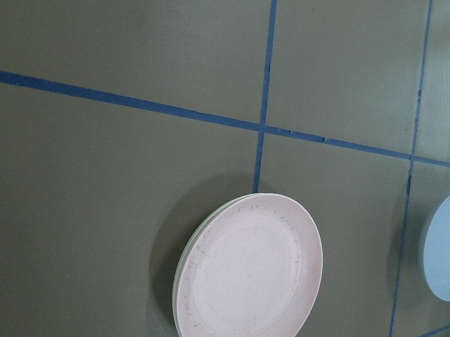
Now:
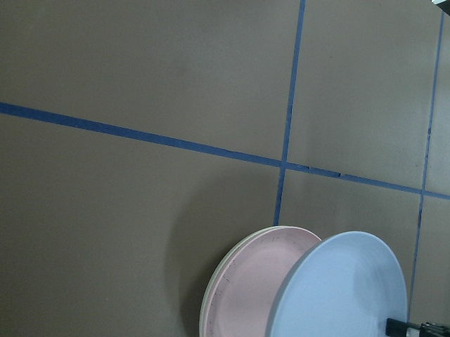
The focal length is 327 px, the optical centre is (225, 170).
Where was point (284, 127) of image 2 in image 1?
[262, 87]
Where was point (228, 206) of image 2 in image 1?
[202, 174]
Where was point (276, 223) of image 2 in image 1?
[255, 190]
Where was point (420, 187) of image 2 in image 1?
[410, 153]
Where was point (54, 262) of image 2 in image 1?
[2, 237]
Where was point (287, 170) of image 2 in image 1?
[266, 134]
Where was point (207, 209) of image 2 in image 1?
[177, 177]
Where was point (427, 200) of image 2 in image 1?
[417, 166]
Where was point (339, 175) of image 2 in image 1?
[323, 139]
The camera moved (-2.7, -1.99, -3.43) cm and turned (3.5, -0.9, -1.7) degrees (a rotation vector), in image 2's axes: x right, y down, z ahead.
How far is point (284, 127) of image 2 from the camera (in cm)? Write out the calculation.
Match in image 1: (262, 87)
Lens distortion: small
Corrected for the turn = (262, 87) rotated by (-3.5, 0.9, 1.7) degrees = (269, 109)
Disparity in y = 109 - 127 = -18 px
Pixels from centre = 109 - 170 = -61 px
Depth = (focal length * move down - pixels from centre * move ahead) / disparity = (327 * (-1.99) - (-61) * (-3.43)) / (-18) = (-650.73 - 209.23) / (-18) = -859.96 / (-18) = 47.8 cm
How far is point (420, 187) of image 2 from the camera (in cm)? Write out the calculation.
Match in image 1: (410, 153)
Lens distortion: small
Corrected for the turn = (410, 153) rotated by (-3.5, 0.9, 1.7) degrees = (417, 179)
Disparity in y = 179 - 187 = -8 px, too small to triangulate
Depth ~ 68.7 cm
